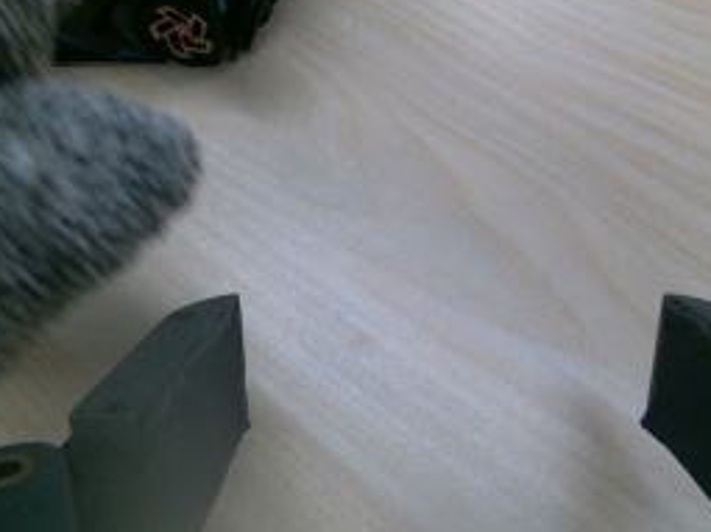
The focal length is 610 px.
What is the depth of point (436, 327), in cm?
13.1
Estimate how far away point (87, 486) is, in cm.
6.3
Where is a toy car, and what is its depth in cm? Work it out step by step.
Position in the image: (168, 9)
Edge pixels: (73, 13), (271, 13)
Size in pixels = 271 − 73 = 198 px
True size ≈ 5.1 cm
Depth = focal length × true size ÷ size in pixels = 610 × 5.1 ÷ 198 = 15.7 cm
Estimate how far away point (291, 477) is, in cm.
11.8
